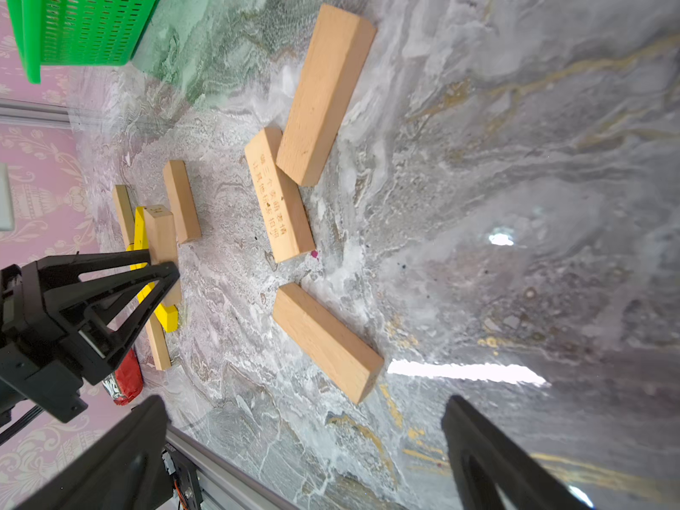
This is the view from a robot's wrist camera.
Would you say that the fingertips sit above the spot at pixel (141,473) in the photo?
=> Yes.
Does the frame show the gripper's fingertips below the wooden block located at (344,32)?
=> Yes.
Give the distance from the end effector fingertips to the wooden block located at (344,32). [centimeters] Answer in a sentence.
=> The wooden block located at (344,32) lies roughly 14.2 cm from the fingertips.
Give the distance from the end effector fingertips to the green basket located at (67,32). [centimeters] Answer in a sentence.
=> The green basket located at (67,32) lies roughly 35.7 cm from the fingertips.
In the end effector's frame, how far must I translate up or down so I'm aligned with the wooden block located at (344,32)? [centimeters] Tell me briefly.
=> Move 11.1 cm up.
